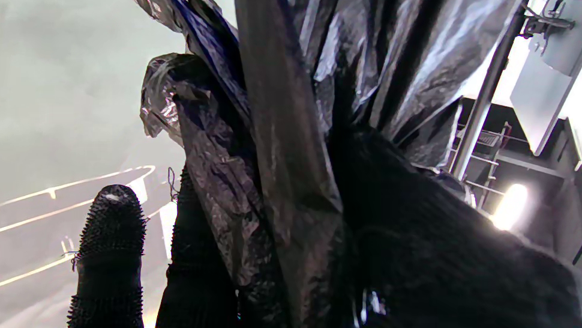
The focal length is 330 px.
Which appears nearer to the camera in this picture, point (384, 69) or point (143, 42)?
point (384, 69)

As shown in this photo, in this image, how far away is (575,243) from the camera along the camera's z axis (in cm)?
357.7

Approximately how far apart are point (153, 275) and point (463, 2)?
73.1 centimetres

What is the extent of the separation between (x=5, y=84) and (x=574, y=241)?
4673 millimetres

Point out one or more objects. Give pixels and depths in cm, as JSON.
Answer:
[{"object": "crinkled bag", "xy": [296, 101], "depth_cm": 7.0}]

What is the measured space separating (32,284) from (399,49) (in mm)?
622

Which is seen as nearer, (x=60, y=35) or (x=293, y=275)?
(x=293, y=275)

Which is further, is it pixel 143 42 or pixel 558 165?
pixel 558 165

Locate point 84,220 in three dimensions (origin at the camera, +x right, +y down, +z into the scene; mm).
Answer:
(-353, 97, 525)

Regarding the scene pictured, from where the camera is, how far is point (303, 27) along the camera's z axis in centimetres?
8.0

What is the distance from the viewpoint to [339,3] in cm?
7.9

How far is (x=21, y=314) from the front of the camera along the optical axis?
1.529 feet

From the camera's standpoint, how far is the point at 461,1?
0.263 feet

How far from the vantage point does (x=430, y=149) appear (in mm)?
100

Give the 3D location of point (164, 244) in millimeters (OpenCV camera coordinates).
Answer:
(-274, 174, 679)

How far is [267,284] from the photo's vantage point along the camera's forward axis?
7.6 centimetres

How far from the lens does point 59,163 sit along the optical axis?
1.579 ft

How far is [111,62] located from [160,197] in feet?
0.901
